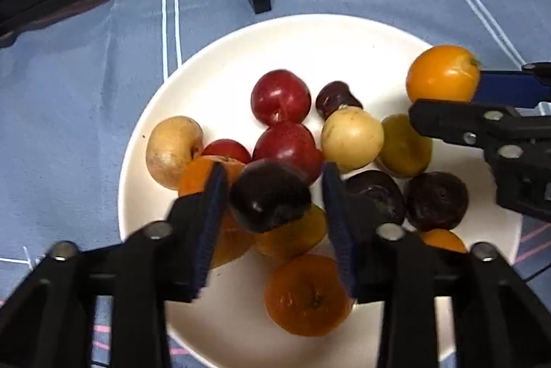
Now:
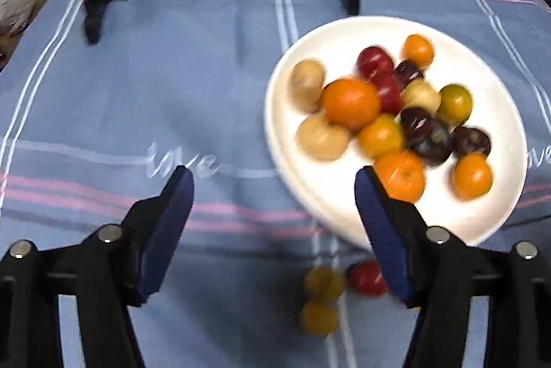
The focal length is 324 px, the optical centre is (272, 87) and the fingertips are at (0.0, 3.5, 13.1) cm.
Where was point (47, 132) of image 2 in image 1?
out of view
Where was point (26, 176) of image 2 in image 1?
out of view
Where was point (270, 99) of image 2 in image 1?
[123, 186]
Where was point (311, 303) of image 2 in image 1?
out of view
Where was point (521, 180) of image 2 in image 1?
[515, 232]
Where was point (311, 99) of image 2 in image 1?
[175, 179]
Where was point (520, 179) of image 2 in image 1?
[513, 232]
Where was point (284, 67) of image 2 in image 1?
[144, 128]
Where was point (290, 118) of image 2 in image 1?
[155, 201]
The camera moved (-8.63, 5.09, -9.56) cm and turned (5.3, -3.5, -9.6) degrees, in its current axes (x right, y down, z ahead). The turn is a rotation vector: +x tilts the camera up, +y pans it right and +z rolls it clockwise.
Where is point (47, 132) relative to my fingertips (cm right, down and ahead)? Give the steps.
Same point in image 1: out of view, so can't triangulate
Depth by eye ≈ 26.5 cm
Right of the camera ≈ -22.6 cm
Down from the camera ≈ 4.6 cm
From the fingertips = (right, down, depth) - fingertips = (-22.6, 4.6, 26.5) - (0.0, 3.5, 13.1) = (-22.6, 1.1, 13.4) cm
Between the fingers? no
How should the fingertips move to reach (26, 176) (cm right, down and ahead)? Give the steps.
Same point in image 1: out of view, so can't triangulate
Depth by eye ≈ 23.1 cm
Right of the camera ≈ -23.1 cm
Down from the camera ≈ 8.4 cm
From the fingertips = (right, down, depth) - fingertips = (-23.1, 8.4, 23.1) - (0.0, 3.5, 13.1) = (-23.1, 4.9, 10.0) cm
Between the fingers? no
